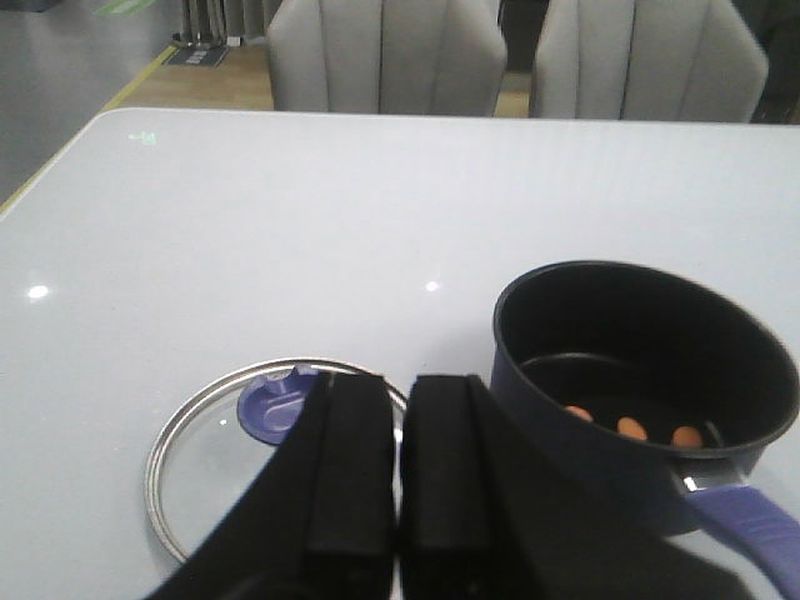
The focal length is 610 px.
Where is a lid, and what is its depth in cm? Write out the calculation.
Location: (215, 444)
Edge pixels: (149, 517), (309, 357)
Size in the image = √((309 − 149)² + (517 − 357)²) = 226 px
Real size ≈ 15.1 cm
Distance from the camera = focal length × real size ÷ size in the image = 610 × 15.1 ÷ 226 = 40.8 cm
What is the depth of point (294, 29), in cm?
116.4
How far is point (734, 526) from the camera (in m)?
0.26
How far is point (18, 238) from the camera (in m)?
0.57
